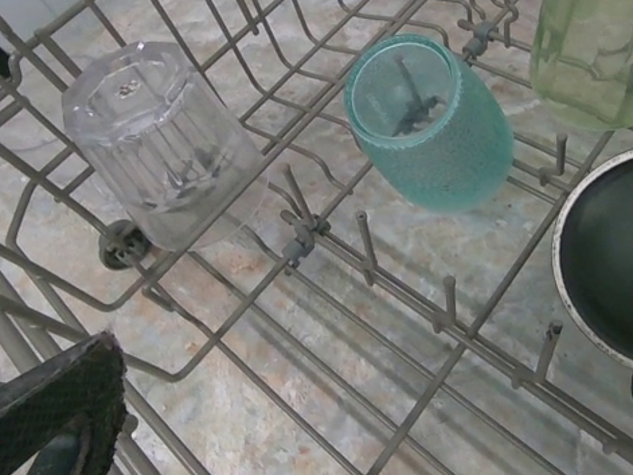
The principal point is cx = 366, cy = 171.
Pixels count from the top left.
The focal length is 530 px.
Operator: Find the teal cup in the camera frame (x right, y down, z forward) and report its coordinates in inches.
Robot: [1.1, -0.8, 9.2]
